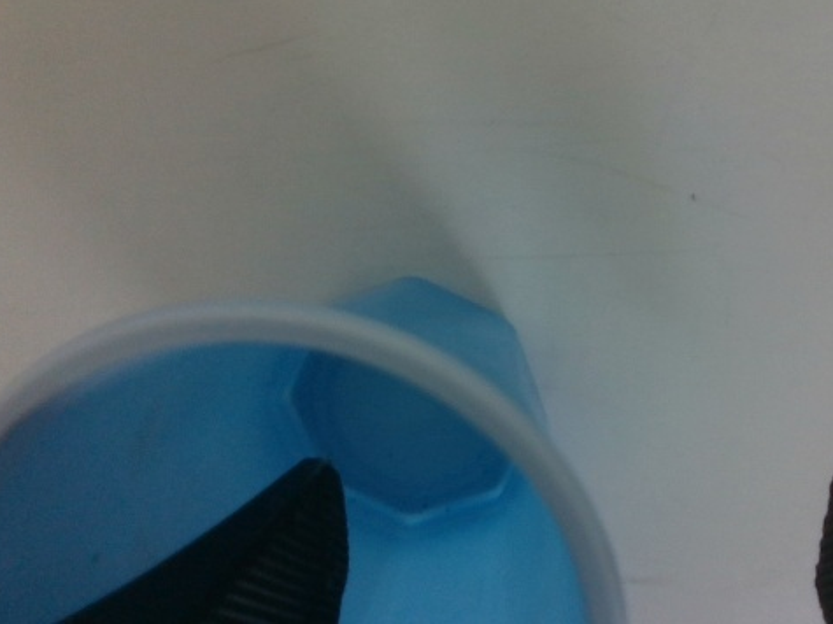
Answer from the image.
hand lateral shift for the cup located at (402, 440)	32 millimeters left
